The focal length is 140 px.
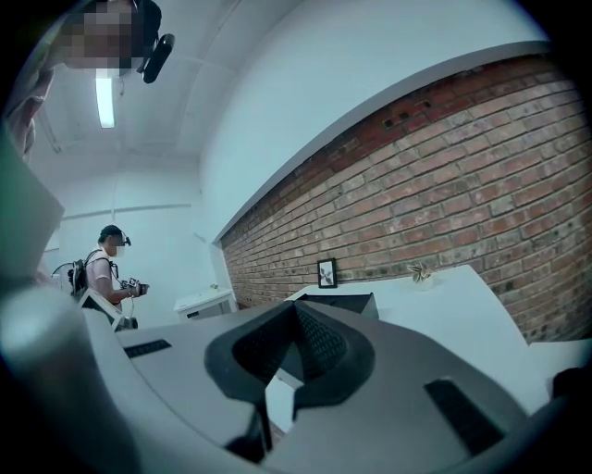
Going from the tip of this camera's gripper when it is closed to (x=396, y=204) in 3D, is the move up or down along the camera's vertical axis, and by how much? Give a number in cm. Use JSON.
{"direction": "up", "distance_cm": 17.2}

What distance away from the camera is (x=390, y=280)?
1.647 ft

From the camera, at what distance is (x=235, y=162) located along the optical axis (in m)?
1.069

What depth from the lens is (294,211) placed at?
0.861 m

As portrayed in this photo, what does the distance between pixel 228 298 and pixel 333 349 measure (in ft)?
4.929

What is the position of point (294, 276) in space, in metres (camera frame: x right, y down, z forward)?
(-0.015, 0.286, 0.931)

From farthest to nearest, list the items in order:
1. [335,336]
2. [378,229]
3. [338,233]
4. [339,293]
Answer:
1. [338,233]
2. [339,293]
3. [378,229]
4. [335,336]

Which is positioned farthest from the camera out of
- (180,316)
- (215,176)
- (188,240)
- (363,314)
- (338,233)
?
(188,240)

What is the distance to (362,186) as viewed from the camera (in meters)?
0.563

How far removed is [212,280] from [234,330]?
2.300 meters

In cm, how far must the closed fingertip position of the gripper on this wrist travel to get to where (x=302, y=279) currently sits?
81.1

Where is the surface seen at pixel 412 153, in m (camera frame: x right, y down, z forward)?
(0.440, -0.311, 0.398)

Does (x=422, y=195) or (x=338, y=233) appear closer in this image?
(x=422, y=195)

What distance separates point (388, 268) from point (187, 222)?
251.8 centimetres

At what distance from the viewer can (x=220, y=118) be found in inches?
52.37

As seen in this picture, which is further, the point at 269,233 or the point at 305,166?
the point at 269,233

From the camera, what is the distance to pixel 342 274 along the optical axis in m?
0.677

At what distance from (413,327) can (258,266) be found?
1.214m

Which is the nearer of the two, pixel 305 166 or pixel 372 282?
pixel 372 282

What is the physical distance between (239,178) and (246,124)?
0.443 metres

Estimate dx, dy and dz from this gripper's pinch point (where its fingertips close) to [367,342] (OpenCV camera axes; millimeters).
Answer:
(41, -1, -53)

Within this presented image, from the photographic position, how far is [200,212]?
2024 mm

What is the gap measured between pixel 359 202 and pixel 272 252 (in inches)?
29.09

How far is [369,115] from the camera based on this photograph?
0.468 m

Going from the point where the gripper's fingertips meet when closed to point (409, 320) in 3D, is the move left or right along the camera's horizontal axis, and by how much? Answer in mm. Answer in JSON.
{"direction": "right", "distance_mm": 271}

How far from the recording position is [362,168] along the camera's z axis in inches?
21.56

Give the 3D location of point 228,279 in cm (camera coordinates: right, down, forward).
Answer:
(-104.7, 67.9, 195.1)
